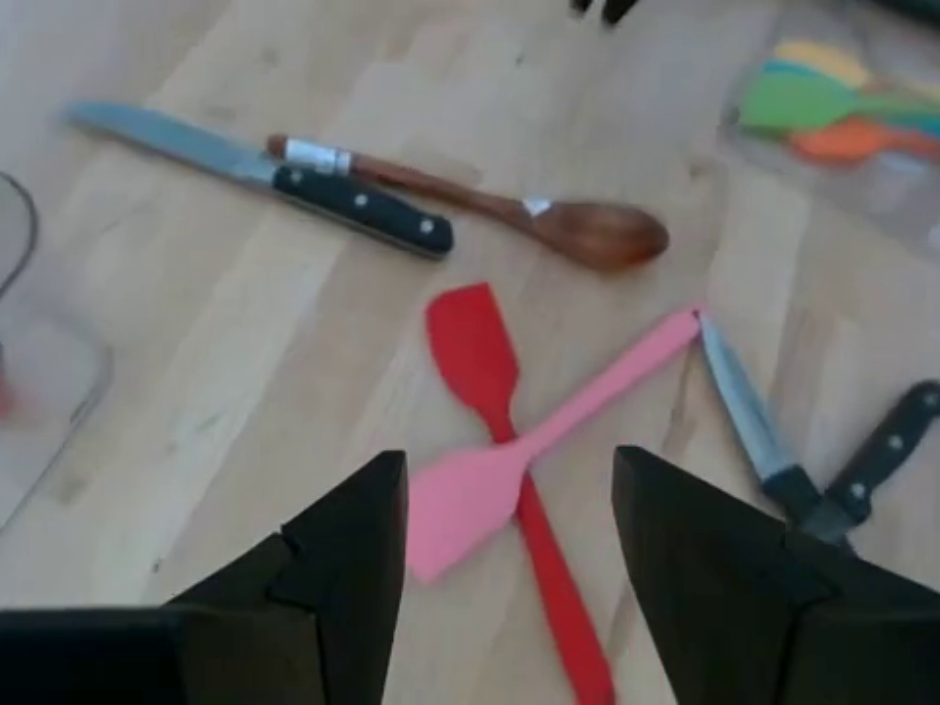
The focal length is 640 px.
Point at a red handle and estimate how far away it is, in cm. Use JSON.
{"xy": [578, 643], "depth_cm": 26.4}
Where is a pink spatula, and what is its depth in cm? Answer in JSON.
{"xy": [465, 490], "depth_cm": 27.6}
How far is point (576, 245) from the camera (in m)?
0.34
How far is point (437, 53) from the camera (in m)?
0.39
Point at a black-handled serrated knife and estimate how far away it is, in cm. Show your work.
Pixel: (337, 196)
Edge pixels: (84, 101), (452, 241)
Apparent span = √((452 - 84)² + (241 - 101)²) = 394 px
Actual span ≈ 21.3 cm
Distance from the camera = focal length × actual span / apparent span = 640 × 21.3 / 394 = 34.6 cm
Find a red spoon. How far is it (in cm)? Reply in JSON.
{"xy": [472, 353], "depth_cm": 31.1}
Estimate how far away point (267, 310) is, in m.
0.31
